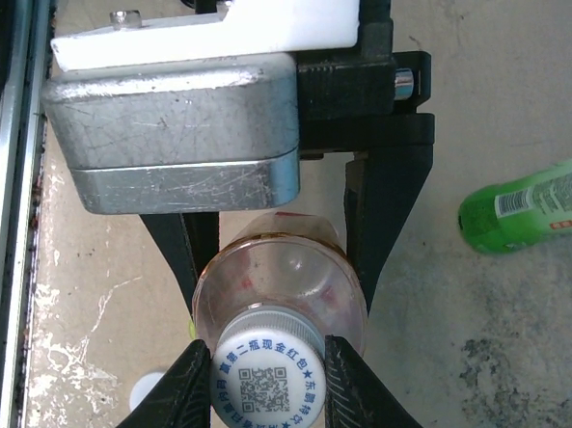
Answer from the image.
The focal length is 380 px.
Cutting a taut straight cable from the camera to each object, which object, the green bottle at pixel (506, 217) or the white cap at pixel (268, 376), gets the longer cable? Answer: The green bottle.
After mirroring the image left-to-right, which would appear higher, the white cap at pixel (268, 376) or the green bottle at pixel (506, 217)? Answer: The green bottle.
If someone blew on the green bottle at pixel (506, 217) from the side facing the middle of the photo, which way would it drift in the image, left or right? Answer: Right.
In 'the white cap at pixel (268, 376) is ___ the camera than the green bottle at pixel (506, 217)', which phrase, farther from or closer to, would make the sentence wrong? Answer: Farther from.
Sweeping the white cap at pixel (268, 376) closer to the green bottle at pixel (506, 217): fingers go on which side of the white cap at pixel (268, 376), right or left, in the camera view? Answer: Left.
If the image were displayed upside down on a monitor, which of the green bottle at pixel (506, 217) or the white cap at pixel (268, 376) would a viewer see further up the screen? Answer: The white cap.
